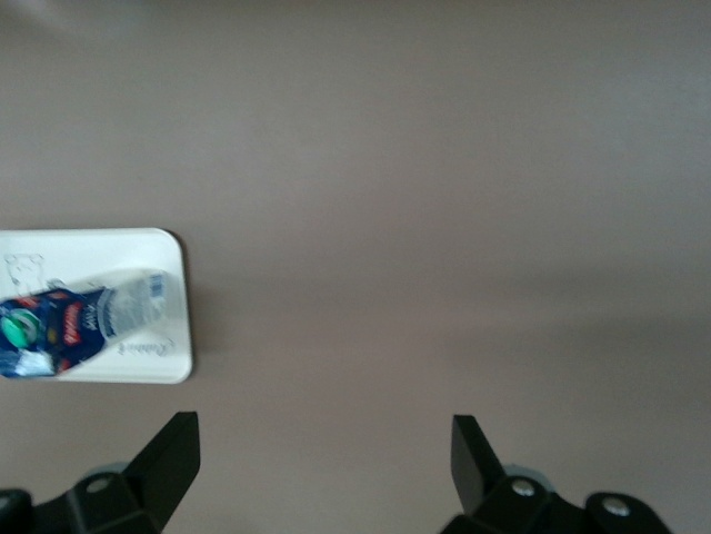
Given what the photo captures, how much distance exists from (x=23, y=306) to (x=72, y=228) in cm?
22.9

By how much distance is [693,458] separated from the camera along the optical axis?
554mm

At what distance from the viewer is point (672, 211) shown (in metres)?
0.507

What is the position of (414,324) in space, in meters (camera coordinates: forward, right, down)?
(0.567, 0.075, 0.073)

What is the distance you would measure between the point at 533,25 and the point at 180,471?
559 mm

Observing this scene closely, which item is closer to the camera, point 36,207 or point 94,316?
point 94,316

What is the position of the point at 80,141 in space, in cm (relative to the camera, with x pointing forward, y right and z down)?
(57.8, -37.7, -17.2)

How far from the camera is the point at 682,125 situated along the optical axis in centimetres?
49.0

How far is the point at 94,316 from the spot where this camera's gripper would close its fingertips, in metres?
0.417

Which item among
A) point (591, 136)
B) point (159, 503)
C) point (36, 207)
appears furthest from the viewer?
point (36, 207)

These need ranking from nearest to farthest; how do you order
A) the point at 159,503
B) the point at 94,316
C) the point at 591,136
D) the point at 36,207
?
the point at 159,503, the point at 94,316, the point at 591,136, the point at 36,207

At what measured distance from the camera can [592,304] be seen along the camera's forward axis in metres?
0.536

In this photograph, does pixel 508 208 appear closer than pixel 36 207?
Yes

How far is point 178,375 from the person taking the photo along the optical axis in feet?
2.004

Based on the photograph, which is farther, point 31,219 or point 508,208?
point 31,219

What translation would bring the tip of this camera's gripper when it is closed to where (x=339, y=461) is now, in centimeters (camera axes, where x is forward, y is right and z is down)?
(45.0, -1.6, 21.6)

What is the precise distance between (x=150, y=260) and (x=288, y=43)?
33.8 cm

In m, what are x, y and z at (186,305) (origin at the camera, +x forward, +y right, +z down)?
(0.594, -0.238, 0.051)

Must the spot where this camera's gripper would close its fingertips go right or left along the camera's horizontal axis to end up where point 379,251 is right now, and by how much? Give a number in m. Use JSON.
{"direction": "right", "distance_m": 0.038}

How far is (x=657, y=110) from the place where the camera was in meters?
0.491

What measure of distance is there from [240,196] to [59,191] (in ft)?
0.865

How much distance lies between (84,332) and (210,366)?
0.189 meters

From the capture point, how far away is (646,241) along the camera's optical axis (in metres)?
0.516

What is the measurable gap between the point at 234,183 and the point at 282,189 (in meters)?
0.065

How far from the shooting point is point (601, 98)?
1.625 feet

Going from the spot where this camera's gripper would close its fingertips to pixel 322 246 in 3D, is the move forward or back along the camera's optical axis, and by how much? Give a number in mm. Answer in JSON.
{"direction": "forward", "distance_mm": 400}

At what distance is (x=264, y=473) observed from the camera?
2.072 feet
